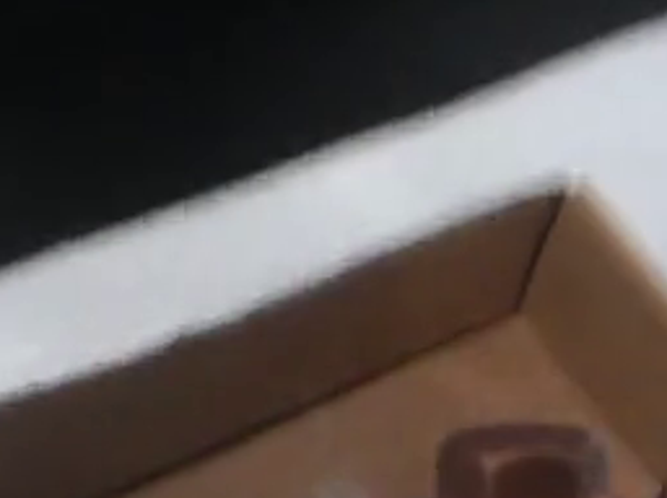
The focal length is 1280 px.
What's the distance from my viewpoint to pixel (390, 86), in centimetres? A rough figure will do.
Approx. 26 centimetres.
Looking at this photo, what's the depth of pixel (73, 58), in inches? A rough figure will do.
Approx. 10 inches.
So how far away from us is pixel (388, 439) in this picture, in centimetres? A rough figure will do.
Approx. 23 centimetres.
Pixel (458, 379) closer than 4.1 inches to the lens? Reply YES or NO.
NO.
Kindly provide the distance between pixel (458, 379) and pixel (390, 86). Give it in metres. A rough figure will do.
Approx. 0.06 metres.
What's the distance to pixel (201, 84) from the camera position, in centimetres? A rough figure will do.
Approx. 26 centimetres.
